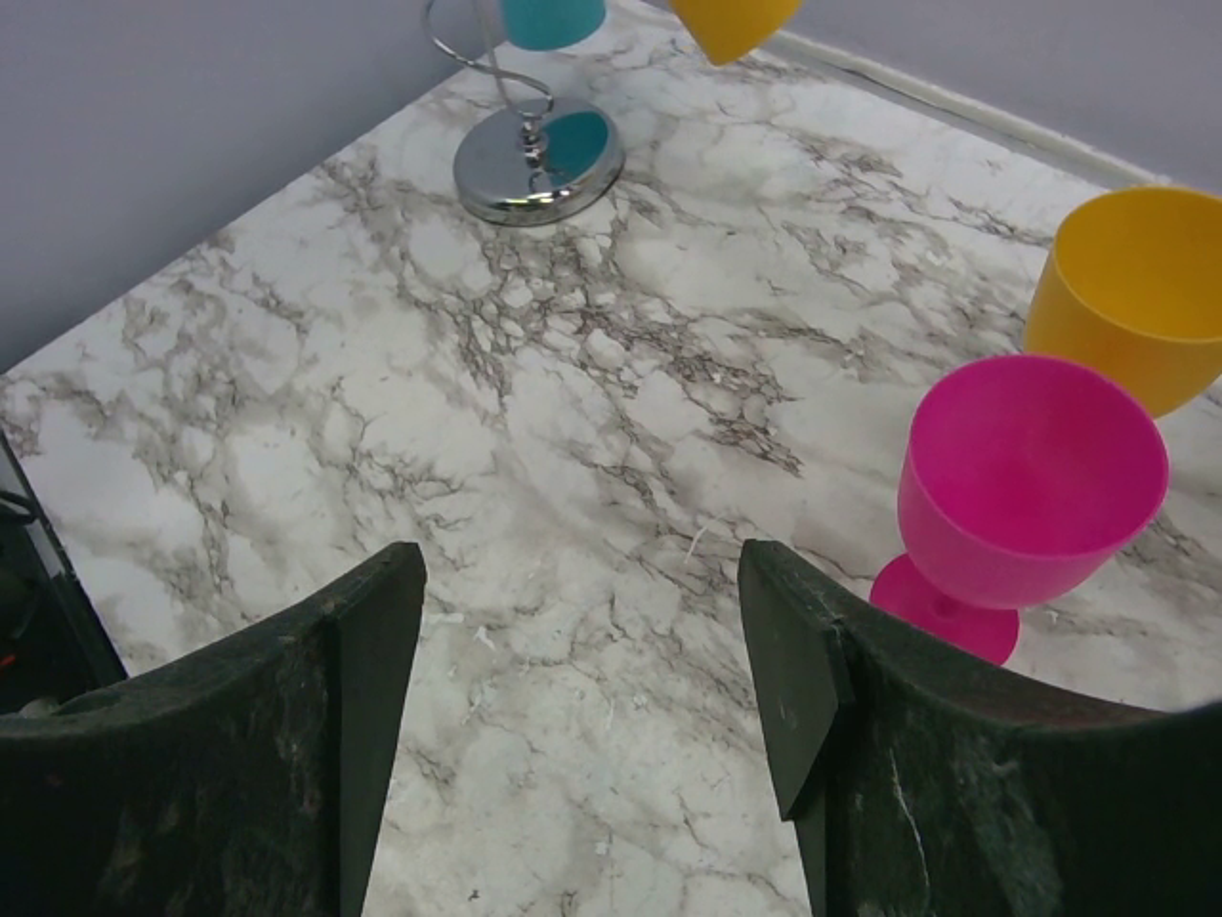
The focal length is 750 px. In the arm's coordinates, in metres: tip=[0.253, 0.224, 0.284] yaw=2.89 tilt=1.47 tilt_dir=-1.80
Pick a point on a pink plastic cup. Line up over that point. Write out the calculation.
Pink plastic cup: at (1037, 469)
Going straight down, the gripper lands at: (682, 795)
Error right in the picture ≈ 0.163 m
Error up in the picture ≈ 0.099 m
Picture right, in the arm's axes = (cos(yaw), sin(yaw)) = (cos(2.89), sin(2.89)) = (-0.969, 0.249)
Picture up, in the arm's axes = (-sin(yaw), cos(yaw)) = (-0.249, -0.969)
Move = error right · picture right + error up · picture up = 0.163 · (-0.969, 0.249) + 0.099 · (-0.249, -0.969) = (-0.183, -0.055) m
Target = tip + move = (0.253, 0.224) + (-0.183, -0.055) = (0.070, 0.169) m
Length of the move = √((-0.183)² + (-0.055)²) = 0.191 m
Lined up before the move (within 0.02 m)? 0.191 ≥ 0.02, so no
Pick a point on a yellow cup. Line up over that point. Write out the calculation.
Yellow cup: at (1127, 304)
Going straight down, the gripper lands at: (682, 795)
Error right in the picture ≈ 0.220 m
Error up in the picture ≈ 0.170 m
Picture right, in the arm's axes = (cos(yaw), sin(yaw)) = (cos(2.89), sin(2.89)) = (-0.969, 0.249)
Picture up, in the arm's axes = (-sin(yaw), cos(yaw)) = (-0.249, -0.969)
Move = error right · picture right + error up · picture up = 0.220 · (-0.969, 0.249) + 0.170 · (-0.249, -0.969) = (-0.256, -0.110) m
Target = tip + move = (0.253, 0.224) + (-0.256, -0.110) = (-0.003, 0.114) m
Length of the move = √((-0.256)² + (-0.110)²) = 0.279 m
Lined up before the move (within 0.02 m)? 0.279 ≥ 0.02, so no
